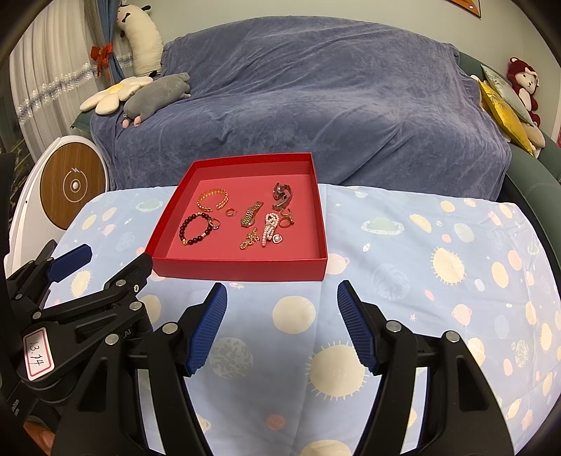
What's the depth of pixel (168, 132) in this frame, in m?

Roughly 0.801 m.

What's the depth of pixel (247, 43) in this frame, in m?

Roughly 0.910 m.

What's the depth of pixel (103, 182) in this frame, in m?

Roughly 0.892 m.

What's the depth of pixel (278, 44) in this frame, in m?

Roughly 0.852 m.

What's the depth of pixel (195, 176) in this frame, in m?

Roughly 0.413 m.

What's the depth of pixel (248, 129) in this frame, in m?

Roughly 0.765 m.

